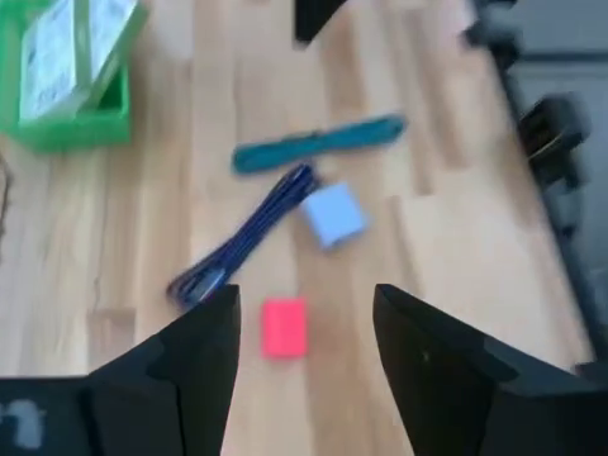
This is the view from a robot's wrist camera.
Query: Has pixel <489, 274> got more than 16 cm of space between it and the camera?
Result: Yes.
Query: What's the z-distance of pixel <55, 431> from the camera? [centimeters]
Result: Around 3.4 cm.
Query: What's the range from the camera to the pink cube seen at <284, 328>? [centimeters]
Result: Around 29.5 cm.
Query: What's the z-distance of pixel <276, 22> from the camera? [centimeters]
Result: Around 45.8 cm.
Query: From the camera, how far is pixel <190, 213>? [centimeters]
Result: Around 35.6 cm.
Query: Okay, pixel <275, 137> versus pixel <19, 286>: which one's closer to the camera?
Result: Pixel <19, 286>.
